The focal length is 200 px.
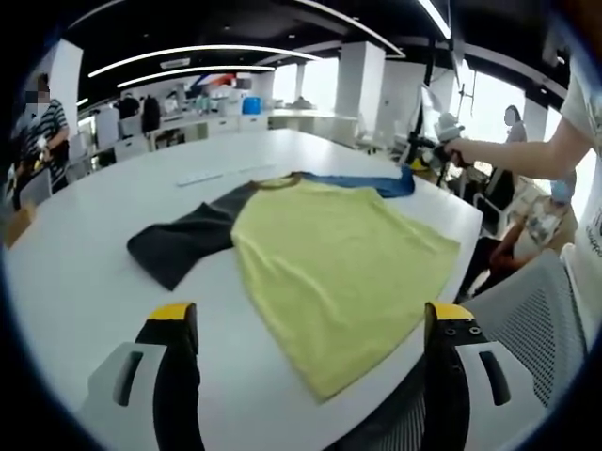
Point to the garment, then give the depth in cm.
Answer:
(328, 250), 28.9 cm

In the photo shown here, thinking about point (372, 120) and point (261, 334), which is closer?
point (261, 334)

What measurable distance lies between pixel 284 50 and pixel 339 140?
3.607 metres

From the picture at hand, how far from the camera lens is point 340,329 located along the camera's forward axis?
0.186 m

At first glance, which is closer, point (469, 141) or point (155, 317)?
point (155, 317)

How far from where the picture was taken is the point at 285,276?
240mm

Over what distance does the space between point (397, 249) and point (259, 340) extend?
0.801ft

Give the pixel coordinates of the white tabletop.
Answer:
(85, 264)

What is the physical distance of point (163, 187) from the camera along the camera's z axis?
42.4cm

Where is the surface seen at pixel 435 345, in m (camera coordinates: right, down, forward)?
(0.058, 0.057, 0.065)

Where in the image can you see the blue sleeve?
(362,182)

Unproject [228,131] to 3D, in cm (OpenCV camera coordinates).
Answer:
(-96.4, -107.0, 206.8)

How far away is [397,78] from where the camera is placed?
11.959 ft

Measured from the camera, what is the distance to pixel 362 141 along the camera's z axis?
130.20 inches

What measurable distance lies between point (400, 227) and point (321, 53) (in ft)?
20.302

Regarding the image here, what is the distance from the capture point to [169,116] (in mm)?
3808

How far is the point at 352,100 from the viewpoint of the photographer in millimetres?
3730

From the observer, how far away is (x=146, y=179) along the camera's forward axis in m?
0.463

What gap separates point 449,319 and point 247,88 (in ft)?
18.921

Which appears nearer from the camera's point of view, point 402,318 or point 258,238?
point 402,318
